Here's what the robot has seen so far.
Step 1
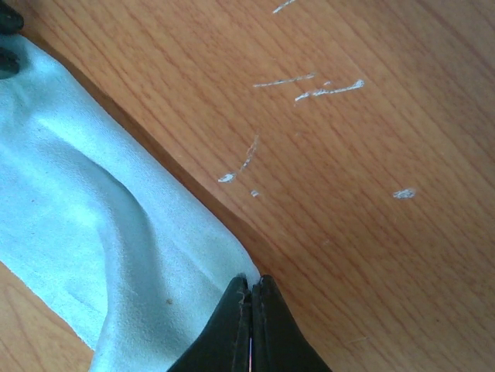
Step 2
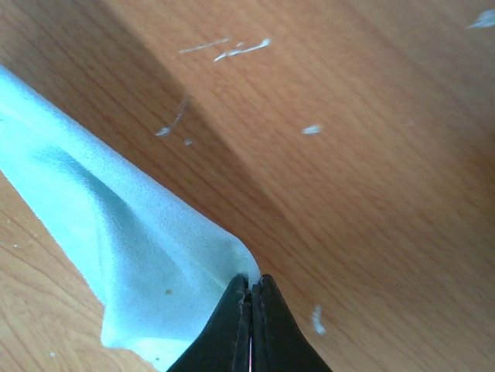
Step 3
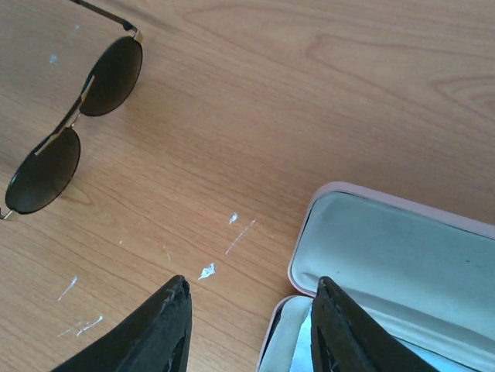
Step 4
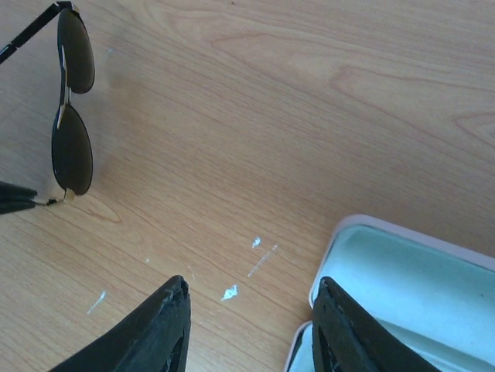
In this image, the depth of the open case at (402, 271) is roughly 16.9 centimeters.
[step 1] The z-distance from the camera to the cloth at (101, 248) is 10.0 centimeters.
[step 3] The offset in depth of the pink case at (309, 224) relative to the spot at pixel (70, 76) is -8.1 centimeters.
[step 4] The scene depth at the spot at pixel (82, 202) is 23.8 centimeters.
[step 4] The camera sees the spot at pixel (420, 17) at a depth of 23.8 centimeters.
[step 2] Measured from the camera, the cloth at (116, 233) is 9.8 centimeters away.
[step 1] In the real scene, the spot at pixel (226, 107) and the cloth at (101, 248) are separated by 6.2 centimeters, point to point.
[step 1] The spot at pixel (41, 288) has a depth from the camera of 10.6 centimeters.
